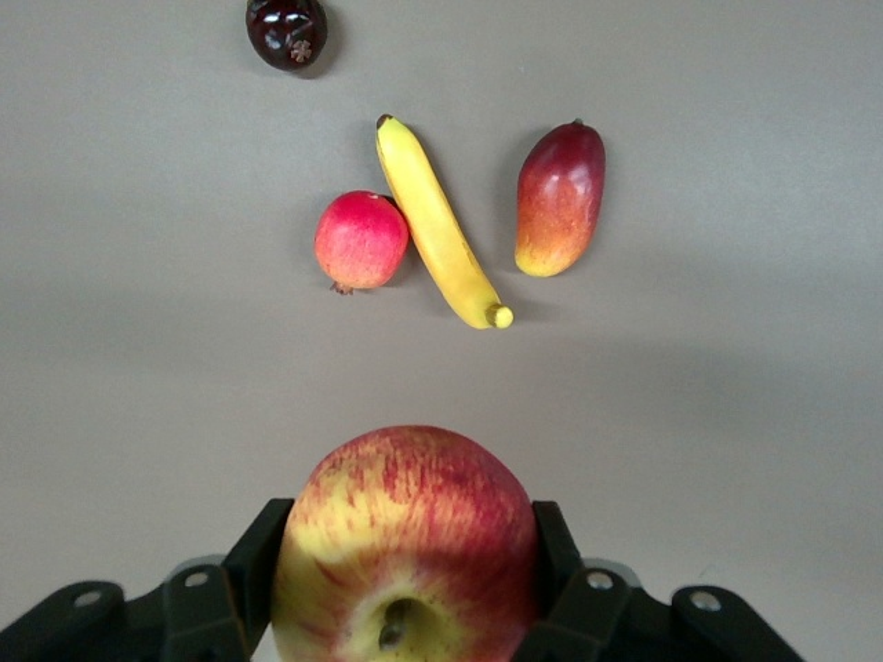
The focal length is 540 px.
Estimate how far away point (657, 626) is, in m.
0.10
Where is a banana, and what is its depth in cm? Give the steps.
Position in the image: (443, 247)
Edge pixels: (377, 121), (489, 326)
Size in pixels = √((489 − 377)² + (326 − 121)²) = 234 px
Physical size ≈ 18.3 cm
Distance = focal length × physical size / size in pixels = 540 × 18.3 / 234 = 42.2 cm
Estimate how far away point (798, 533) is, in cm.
52.3
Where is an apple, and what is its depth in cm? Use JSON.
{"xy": [406, 564], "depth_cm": 12.5}
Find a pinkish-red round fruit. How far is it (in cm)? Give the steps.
Position in the image: (360, 244)
Edge pixels: (319, 264), (403, 216)
Size in pixels = √((403 − 319)² + (264 − 216)²) = 97 px
Physical size ≈ 7.7 cm
Distance = focal length × physical size / size in pixels = 540 × 7.7 / 97 = 42.9 cm
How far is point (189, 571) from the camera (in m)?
0.11
